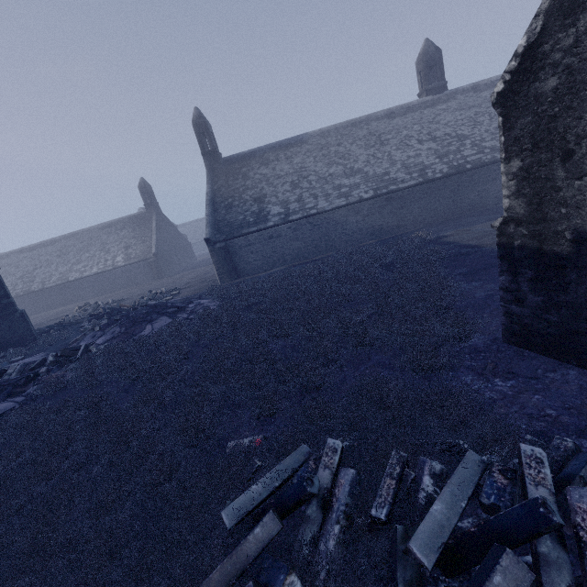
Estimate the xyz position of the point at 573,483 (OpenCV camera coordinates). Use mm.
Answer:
(2528, 1717, 2648)

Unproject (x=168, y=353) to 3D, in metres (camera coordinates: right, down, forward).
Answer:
(-3.94, 1.89, 9.23)

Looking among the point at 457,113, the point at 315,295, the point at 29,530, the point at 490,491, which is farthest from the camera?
the point at 457,113

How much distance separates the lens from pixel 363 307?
8195 millimetres

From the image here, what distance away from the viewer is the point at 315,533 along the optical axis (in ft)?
9.45

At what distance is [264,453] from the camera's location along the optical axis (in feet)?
12.8

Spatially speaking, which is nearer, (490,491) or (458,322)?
(490,491)

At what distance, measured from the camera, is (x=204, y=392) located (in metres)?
6.08

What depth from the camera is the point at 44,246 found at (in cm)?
4138

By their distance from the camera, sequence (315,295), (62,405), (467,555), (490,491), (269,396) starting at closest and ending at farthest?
(467,555), (490,491), (269,396), (62,405), (315,295)

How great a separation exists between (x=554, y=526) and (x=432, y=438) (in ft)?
4.65

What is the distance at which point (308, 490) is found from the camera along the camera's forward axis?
2.92m

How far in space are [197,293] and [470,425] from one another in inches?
708

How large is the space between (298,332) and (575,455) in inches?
224

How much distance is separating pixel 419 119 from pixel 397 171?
250 inches

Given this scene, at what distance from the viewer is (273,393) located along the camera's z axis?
17.7 ft

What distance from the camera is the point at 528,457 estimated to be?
9.04ft

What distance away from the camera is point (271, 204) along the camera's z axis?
20828 millimetres

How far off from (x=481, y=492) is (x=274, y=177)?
22385 millimetres

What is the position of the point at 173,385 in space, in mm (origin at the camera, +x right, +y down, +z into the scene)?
(-2906, 2238, 7125)

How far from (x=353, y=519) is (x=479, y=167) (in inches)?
890

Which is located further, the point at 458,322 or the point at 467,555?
the point at 458,322
